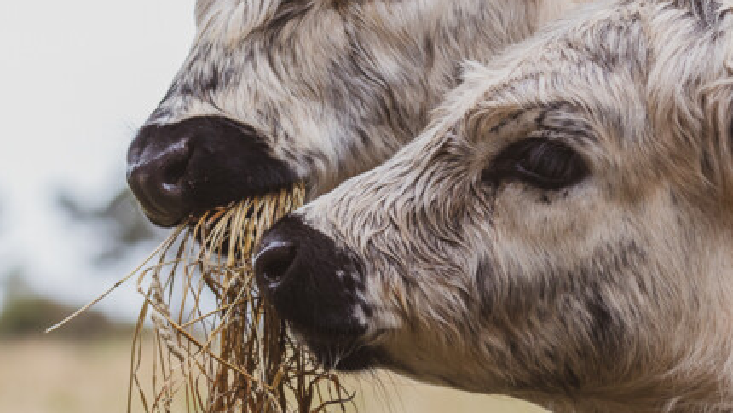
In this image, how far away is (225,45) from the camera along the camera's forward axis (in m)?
4.74

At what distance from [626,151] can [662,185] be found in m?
0.12

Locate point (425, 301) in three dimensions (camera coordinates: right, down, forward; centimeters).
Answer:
(13, 21, 366)

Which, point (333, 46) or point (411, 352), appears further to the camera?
point (333, 46)

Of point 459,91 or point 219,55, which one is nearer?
point 459,91

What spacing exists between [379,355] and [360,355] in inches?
1.7

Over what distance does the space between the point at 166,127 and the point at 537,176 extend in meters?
1.23

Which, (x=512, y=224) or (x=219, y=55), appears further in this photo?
(x=219, y=55)

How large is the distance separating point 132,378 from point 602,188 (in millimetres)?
1273

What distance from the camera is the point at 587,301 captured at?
12.1 ft

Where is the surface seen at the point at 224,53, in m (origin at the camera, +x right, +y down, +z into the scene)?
(-0.40, -0.43, 4.73)

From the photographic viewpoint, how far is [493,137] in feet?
12.2

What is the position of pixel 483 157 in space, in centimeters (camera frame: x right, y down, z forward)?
(26, -11, 373)

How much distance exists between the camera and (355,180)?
3882mm

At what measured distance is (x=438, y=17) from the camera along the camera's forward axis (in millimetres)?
4973

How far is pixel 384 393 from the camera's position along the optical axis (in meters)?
4.08

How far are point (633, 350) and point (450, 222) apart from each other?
51 cm

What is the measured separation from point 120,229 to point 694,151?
3520 centimetres

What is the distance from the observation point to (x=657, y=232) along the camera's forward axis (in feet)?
12.2

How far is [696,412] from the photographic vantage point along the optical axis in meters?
3.84

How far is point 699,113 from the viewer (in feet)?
12.1
